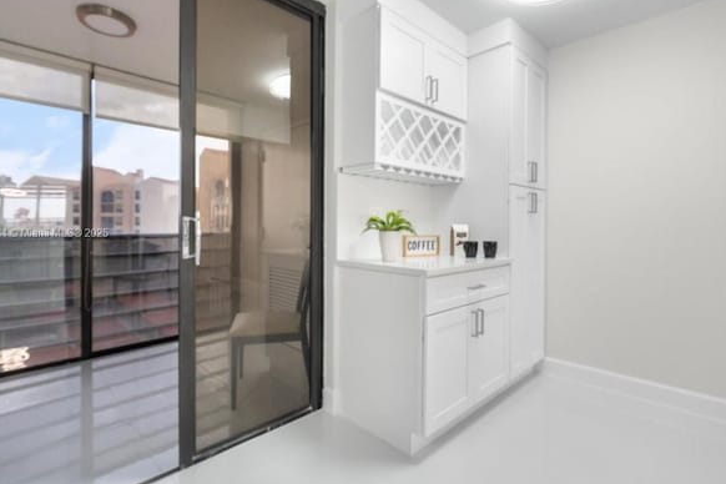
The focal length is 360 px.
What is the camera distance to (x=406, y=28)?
2.09 m

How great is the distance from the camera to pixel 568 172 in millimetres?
2759

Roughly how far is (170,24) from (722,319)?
4.00m

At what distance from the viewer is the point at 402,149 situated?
2180mm

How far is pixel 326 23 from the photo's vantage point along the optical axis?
223cm

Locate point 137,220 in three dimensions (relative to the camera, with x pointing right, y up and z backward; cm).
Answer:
(-225, 22, -351)

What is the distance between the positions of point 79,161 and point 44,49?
2.93 feet

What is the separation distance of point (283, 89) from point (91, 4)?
4.69 ft

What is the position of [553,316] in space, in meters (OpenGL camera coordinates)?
(1.46, -0.57, -2.85)

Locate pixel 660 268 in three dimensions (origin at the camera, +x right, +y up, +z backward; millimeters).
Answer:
(1922, -172, -2421)

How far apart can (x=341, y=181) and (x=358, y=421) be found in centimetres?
141

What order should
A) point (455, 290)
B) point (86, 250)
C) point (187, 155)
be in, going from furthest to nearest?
point (86, 250) > point (455, 290) > point (187, 155)

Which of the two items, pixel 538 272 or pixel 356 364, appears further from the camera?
pixel 538 272

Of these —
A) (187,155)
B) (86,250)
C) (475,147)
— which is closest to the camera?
(187,155)

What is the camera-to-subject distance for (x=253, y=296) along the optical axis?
77.3 inches

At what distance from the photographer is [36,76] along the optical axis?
2780 mm

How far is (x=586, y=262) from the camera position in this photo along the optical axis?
8.82 feet

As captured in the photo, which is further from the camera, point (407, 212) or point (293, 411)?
point (407, 212)

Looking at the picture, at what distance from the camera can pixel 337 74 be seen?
2172 mm

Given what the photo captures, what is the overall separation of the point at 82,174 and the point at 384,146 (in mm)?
2776

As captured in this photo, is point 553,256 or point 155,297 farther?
point 155,297

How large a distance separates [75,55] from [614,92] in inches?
165

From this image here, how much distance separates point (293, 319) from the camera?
2.18 m
